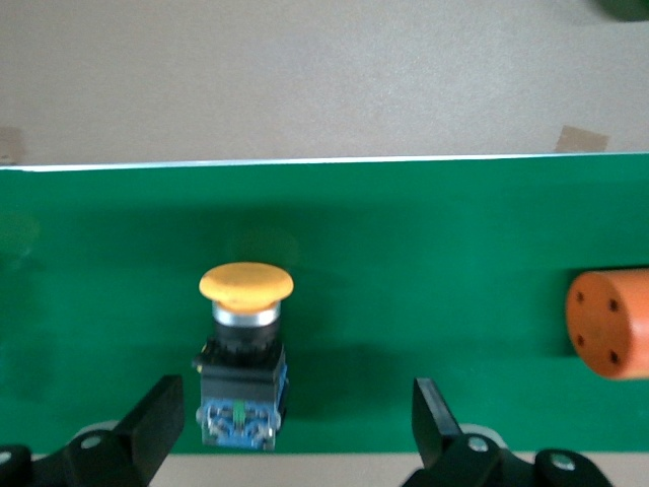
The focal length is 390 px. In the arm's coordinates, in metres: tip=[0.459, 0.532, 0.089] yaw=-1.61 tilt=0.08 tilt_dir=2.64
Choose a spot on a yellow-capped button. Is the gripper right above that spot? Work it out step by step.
Yellow-capped button: pixel (246, 288)
Where the gripper would land: (306, 358)
Error right in the picture ≈ -0.023 m
Error up in the picture ≈ 0.040 m
Picture right, in the arm's axes = (cos(yaw), sin(yaw)) = (cos(-1.61), sin(-1.61)) = (-0.039, -0.999)
Picture up, in the arm's axes = (-sin(yaw), cos(yaw)) = (0.999, -0.039)
Move = error right · picture right + error up · picture up = -0.023 · (-0.039, -0.999) + 0.040 · (0.999, -0.039) = (0.041, 0.021) m
New position = tip + move = (0.459, 0.532) + (0.041, 0.021) = (0.500, 0.553) m
Distance to move = √(0.041² + 0.021²) = 0.046 m
Lined up (within 0.02 m)? 0.046 ≥ 0.02, so no
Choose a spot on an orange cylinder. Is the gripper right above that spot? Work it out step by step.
Orange cylinder: pixel (606, 303)
Where the gripper would land: (306, 358)
Error right in the picture ≈ 0.127 m
Error up in the picture ≈ 0.034 m
Picture right, in the arm's axes = (cos(yaw), sin(yaw)) = (cos(-1.61), sin(-1.61)) = (-0.039, -0.999)
Picture up, in the arm's axes = (-sin(yaw), cos(yaw)) = (0.999, -0.039)
Move = error right · picture right + error up · picture up = 0.127 · (-0.039, -0.999) + 0.034 · (0.999, -0.039) = (0.029, -0.128) m
New position = tip + move = (0.459, 0.532) + (0.029, -0.128) = (0.488, 0.404) m
Distance to move = √(0.029² + (-0.128)²) = 0.131 m
Lined up (within 0.02 m)? 0.131 ≥ 0.02, so no
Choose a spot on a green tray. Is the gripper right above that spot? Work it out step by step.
Green tray: pixel (433, 269)
Where the gripper would land: (306, 358)
Error right in the picture ≈ 0.059 m
Error up in the picture ≈ 0.044 m
Picture right, in the arm's axes = (cos(yaw), sin(yaw)) = (cos(-1.61), sin(-1.61)) = (-0.039, -0.999)
Picture up, in the arm's axes = (-sin(yaw), cos(yaw)) = (0.999, -0.039)
Move = error right · picture right + error up · picture up = 0.059 · (-0.039, -0.999) + 0.044 · (0.999, -0.039) = (0.042, -0.061) m
New position = tip + move = (0.459, 0.532) + (0.042, -0.061) = (0.501, 0.471) m
Distance to move = √(0.042² + (-0.061)²) = 0.074 m
Lined up (within 0.02 m)? 0.074 ≥ 0.02, so no
